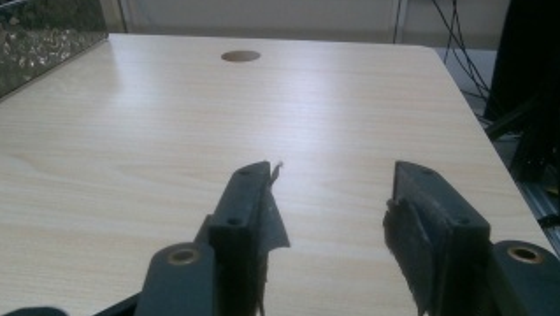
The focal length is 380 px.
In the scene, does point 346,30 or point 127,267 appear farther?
point 346,30

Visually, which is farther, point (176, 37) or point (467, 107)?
point (176, 37)

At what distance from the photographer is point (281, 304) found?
0.587ft

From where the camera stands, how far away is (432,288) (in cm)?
7.5

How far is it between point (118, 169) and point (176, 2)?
1591 millimetres

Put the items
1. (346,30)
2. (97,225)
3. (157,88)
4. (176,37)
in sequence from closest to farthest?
(97,225)
(157,88)
(176,37)
(346,30)

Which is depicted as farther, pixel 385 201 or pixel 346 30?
pixel 346 30

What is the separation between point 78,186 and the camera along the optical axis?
0.259 m

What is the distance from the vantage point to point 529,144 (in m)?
1.234

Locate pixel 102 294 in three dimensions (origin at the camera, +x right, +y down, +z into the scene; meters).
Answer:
(-0.086, 0.066, 0.186)

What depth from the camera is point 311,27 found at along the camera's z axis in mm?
1648

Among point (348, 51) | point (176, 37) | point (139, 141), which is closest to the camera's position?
point (139, 141)

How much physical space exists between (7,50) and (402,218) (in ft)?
1.394

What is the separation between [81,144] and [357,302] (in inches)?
9.62

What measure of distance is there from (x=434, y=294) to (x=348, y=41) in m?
1.690

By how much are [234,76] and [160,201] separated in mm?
221

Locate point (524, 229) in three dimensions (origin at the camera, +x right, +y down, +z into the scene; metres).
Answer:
(0.145, 0.042, 0.218)

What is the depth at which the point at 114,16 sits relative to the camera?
68.01 inches

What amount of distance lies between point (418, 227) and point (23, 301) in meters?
0.189

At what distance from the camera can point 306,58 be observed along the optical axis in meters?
0.482

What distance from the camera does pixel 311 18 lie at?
1626 millimetres

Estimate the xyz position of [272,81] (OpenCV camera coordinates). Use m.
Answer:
(-0.007, -0.083, 0.418)

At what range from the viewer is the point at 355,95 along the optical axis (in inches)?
15.21
